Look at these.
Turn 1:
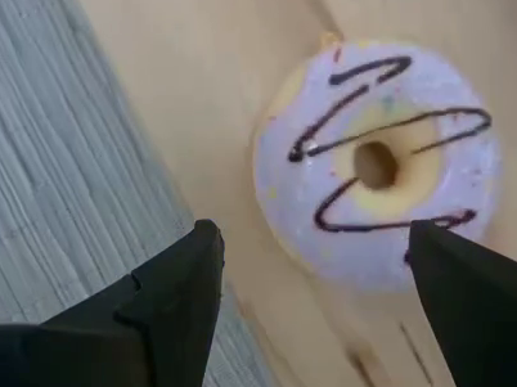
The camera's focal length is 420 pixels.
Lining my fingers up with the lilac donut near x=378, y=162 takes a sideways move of 26 millimetres right.
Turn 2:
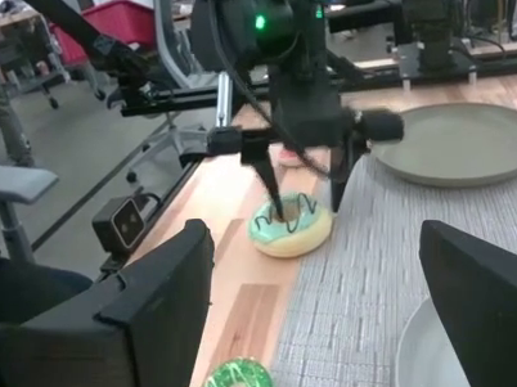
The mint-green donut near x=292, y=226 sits 292 millimetres from the gripper's fingertips.
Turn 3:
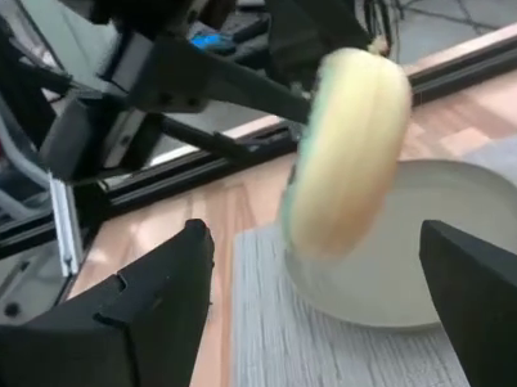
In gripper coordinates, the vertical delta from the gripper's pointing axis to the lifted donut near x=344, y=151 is 18 millimetres up.
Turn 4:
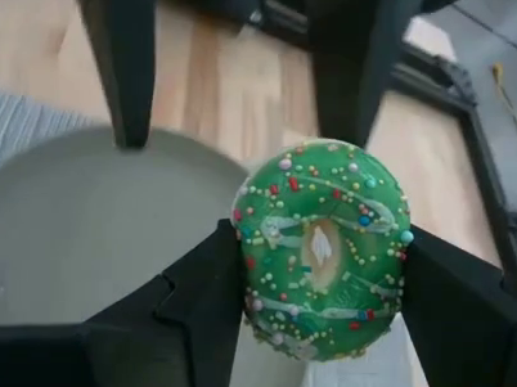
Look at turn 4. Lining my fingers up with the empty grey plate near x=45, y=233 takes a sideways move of 131 millimetres left.
